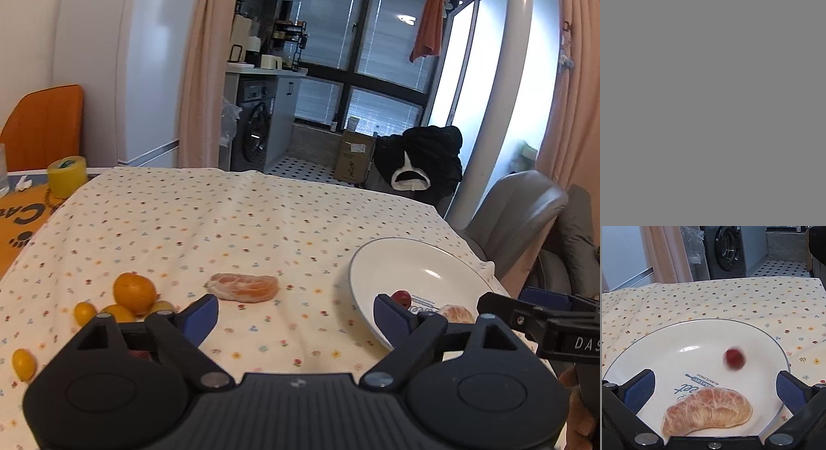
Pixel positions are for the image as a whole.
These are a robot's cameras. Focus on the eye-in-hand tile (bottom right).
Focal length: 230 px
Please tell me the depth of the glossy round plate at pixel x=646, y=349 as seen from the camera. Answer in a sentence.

The estimated depth of the glossy round plate at pixel x=646, y=349 from the camera is 29.3 centimeters.

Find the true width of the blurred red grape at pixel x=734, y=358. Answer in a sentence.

The estimated width of the blurred red grape at pixel x=734, y=358 is 2.6 centimeters.

